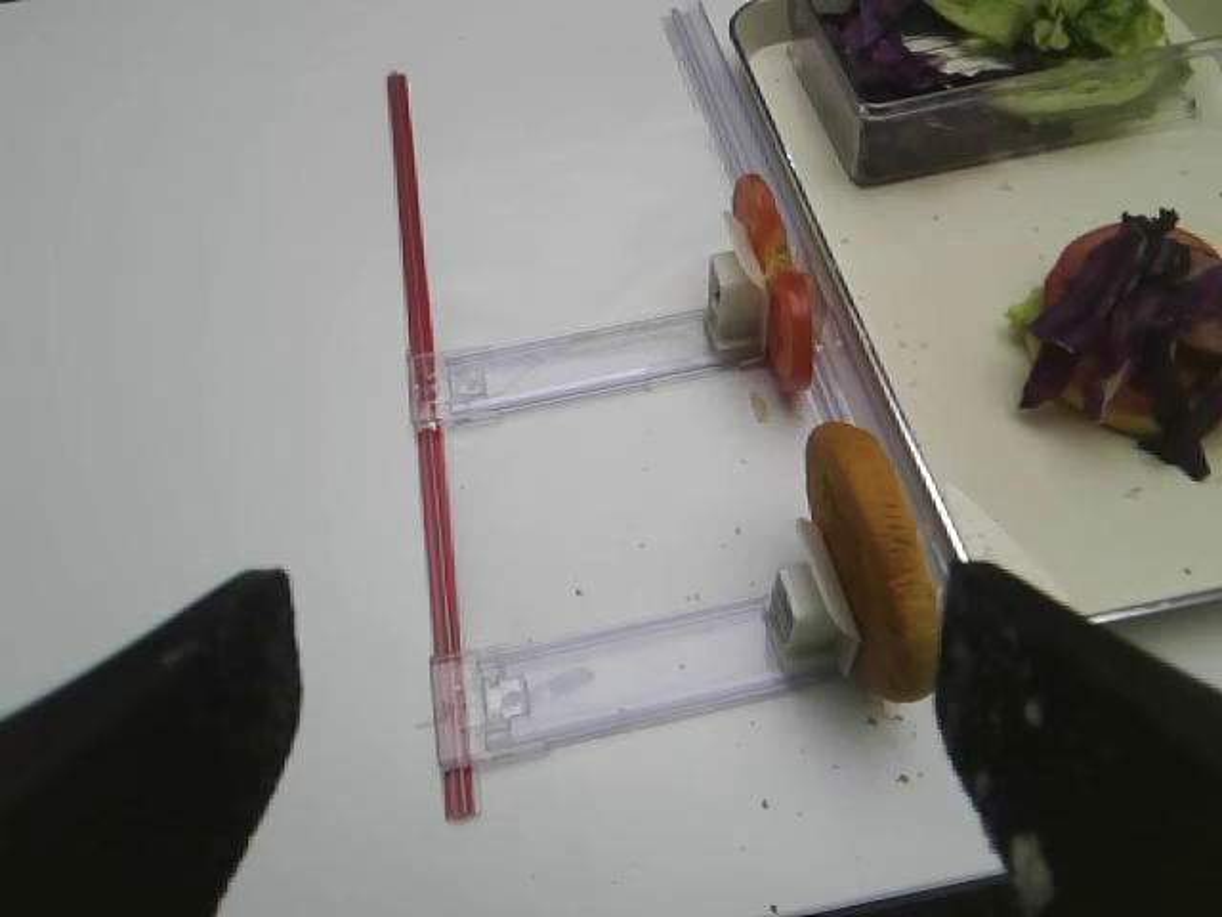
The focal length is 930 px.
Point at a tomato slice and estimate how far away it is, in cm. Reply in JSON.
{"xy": [791, 291], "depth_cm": 35.1}
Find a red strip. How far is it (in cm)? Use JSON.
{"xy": [430, 440], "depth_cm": 39.4}
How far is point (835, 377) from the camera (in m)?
0.393
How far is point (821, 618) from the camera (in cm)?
29.2
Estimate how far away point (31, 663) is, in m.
0.351
